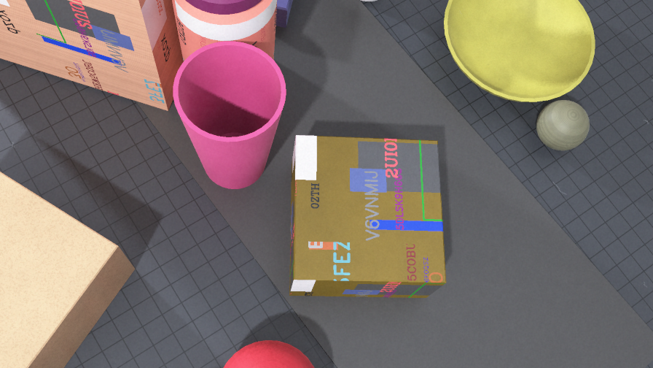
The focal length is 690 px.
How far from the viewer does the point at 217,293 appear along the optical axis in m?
0.493

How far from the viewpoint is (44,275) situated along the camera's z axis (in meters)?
0.419

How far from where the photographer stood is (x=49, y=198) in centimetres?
50.3

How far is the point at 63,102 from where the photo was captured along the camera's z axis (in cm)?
53.0

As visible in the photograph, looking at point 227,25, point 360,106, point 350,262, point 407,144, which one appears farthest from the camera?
point 360,106

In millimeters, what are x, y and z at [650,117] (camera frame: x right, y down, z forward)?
(272, -55, 578)

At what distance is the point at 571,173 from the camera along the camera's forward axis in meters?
0.553

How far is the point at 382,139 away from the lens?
480 millimetres

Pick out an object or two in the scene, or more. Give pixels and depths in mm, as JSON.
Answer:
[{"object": "box", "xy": [366, 217], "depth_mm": 459}, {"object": "cup", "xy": [230, 107], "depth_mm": 495}, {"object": "bowl", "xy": [521, 45], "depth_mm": 584}, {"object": "ball", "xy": [562, 125], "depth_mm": 525}]

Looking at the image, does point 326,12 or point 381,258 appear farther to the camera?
point 326,12

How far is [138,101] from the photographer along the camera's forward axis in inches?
20.98

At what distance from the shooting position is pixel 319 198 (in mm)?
461

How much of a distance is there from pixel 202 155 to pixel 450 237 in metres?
0.197

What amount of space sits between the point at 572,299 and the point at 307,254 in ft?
0.695

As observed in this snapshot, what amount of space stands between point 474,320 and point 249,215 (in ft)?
0.597

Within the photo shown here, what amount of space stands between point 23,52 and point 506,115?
37.8 cm

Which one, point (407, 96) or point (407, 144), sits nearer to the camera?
point (407, 144)

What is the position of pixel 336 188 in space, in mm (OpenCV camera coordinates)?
(7, 3, 464)
